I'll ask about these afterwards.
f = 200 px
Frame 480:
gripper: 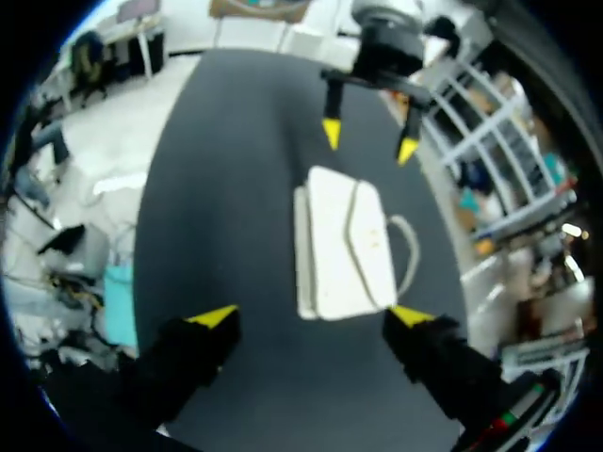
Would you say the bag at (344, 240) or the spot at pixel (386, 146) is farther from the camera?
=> The spot at pixel (386, 146) is further.
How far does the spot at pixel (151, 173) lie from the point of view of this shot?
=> Maybe 0.232 meters.
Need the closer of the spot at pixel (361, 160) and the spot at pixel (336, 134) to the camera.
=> The spot at pixel (336, 134).
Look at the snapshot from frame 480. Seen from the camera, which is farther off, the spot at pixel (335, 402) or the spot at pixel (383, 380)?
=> The spot at pixel (383, 380), it's more distant.
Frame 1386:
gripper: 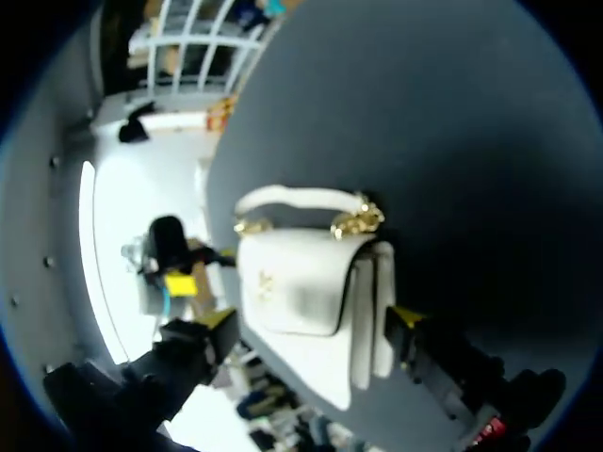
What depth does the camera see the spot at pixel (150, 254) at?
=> Looks like 0.265 meters.
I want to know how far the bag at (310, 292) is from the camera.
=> Maybe 0.122 meters.
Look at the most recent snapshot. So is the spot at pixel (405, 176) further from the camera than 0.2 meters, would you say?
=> no
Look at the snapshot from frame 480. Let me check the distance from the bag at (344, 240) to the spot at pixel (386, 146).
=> I'd say 0.381 meters.
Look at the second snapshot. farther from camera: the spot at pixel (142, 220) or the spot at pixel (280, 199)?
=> The spot at pixel (142, 220).
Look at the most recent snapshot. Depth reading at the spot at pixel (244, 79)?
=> About 2.179 meters.
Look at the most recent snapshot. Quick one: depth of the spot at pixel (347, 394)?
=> The spot at pixel (347, 394) sits about 0.107 meters away.
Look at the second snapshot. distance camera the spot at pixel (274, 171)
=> About 0.250 meters.
